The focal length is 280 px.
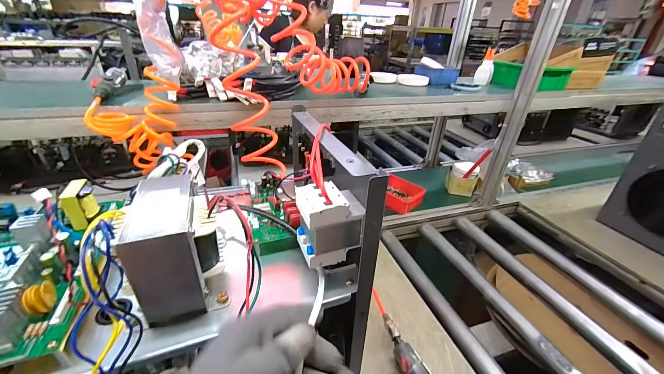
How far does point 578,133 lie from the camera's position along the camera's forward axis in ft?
6.912

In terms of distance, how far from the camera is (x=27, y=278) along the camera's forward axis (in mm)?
271

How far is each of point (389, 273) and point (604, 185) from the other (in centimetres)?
112.4

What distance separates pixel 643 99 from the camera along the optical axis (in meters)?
1.113

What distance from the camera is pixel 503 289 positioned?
93.1 centimetres

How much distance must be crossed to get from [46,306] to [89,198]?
0.148m

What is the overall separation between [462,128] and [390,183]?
1088mm

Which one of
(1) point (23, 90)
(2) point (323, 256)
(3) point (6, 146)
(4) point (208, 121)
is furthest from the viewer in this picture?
(3) point (6, 146)

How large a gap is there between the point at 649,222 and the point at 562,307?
18.43 inches

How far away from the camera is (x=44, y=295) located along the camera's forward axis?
0.834 feet

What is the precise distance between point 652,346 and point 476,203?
0.540m

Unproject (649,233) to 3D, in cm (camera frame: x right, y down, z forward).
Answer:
(96.9, 14.1, 86.1)

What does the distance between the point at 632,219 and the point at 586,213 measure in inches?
5.16

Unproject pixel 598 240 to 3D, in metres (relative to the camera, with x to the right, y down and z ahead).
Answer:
(0.923, 0.184, 0.977)

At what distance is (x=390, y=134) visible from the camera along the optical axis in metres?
1.926

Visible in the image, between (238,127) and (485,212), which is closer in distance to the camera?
(238,127)

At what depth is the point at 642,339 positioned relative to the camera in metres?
0.709

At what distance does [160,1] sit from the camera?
1.643ft

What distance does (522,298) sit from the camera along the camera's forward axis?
0.856m

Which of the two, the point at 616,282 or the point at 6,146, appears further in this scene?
the point at 6,146

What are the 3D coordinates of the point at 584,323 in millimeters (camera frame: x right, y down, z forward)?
(581, 312, 647)

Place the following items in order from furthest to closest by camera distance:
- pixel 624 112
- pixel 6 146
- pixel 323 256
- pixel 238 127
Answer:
pixel 624 112, pixel 6 146, pixel 238 127, pixel 323 256
